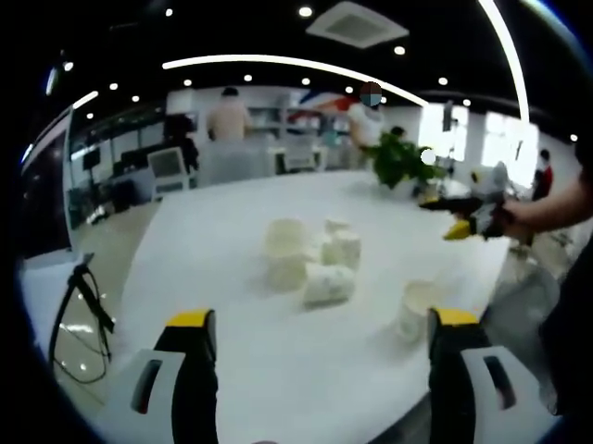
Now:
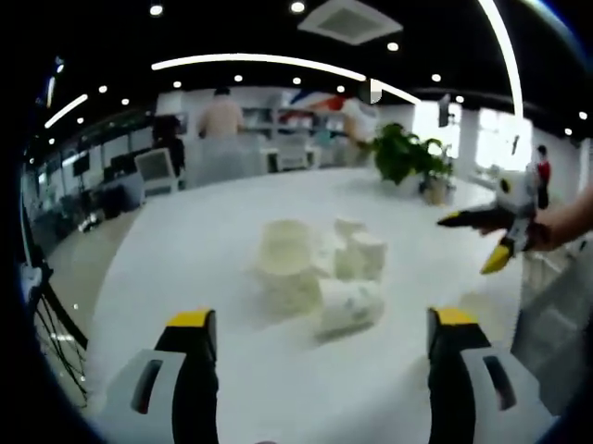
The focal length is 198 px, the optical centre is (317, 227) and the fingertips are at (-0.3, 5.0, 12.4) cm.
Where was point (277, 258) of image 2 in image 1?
[279, 248]
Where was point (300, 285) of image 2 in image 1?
[293, 267]
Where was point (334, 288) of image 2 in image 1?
[316, 270]
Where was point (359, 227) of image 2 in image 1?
[344, 226]
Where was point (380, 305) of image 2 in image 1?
[351, 285]
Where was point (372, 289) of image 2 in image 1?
[346, 273]
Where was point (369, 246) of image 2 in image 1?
[349, 241]
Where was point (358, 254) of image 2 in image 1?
[339, 247]
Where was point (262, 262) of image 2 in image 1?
[267, 251]
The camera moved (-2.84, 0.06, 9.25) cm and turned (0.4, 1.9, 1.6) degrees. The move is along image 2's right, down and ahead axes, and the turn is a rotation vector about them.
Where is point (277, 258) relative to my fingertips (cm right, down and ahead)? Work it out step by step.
Match in image 1: (279, 248)
Lens distortion: small
Corrected for the turn = (279, 248) rotated by (-0.4, -1.9, -1.6) degrees = (273, 251)
Disparity in y = 251 − 258 = -7 px, too small to triangulate
Depth by eye ≈ 24.0 cm
Right of the camera ≈ -4.9 cm
Down from the camera ≈ 3.9 cm
Offset = (right, down, depth) − fingertips = (-4.9, 3.9, 24.0) − (-0.3, 5.0, 12.4) = (-4.6, -1.1, 11.6) cm
Between the fingers? no
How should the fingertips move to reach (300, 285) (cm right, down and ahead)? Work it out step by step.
Match in image 1: (293, 267)
Lens distortion: small
Corrected for the turn = (293, 267) rotated by (-0.4, -1.9, -1.6) degrees = (287, 269)
Disparity in y = 269 − 285 = -16 px
Pixels from centre = 269 − 227 = 42 px
Depth = (focal length × move down − pixels from centre × move ahead) / disparity = (198 × 0.06 − 42 × 9.25) / (-16) = (11.88 − 388.5) / (-16) = -376.62 / (-16) = 23.5 cm
Right of the camera ≈ -2.0 cm
Down from the camera ≈ 7.1 cm
Offset = (right, down, depth) − fingertips = (-2.0, 7.1, 23.5) − (-0.3, 5.0, 12.4) = (-1.7, 2.1, 11.1) cm
Between the fingers? no
